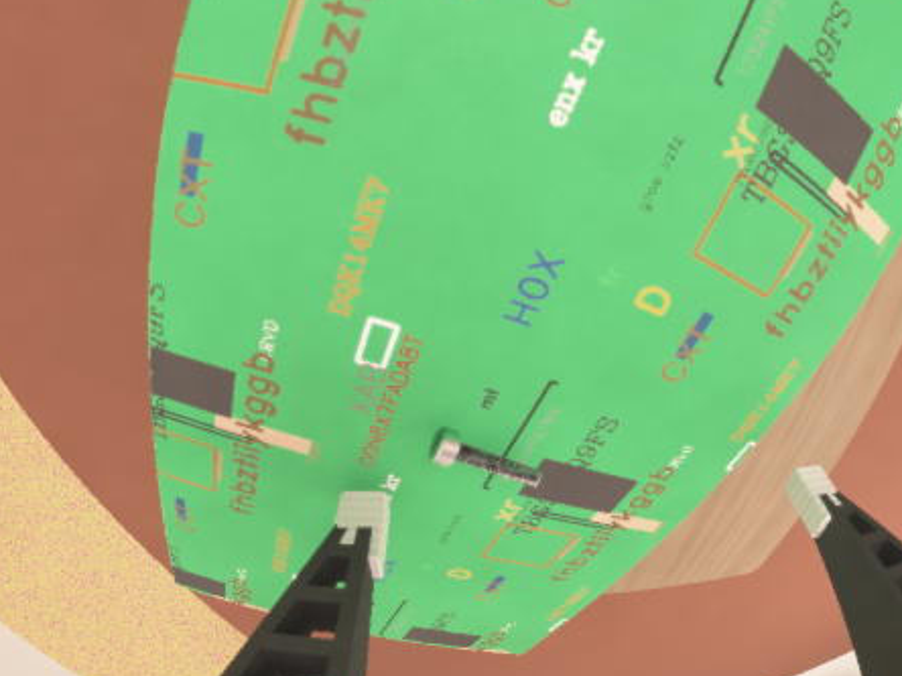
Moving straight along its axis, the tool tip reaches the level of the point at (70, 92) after 0.078 meters.
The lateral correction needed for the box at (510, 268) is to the left.
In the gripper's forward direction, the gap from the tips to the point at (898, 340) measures 0.084 meters.
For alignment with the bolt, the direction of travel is left.
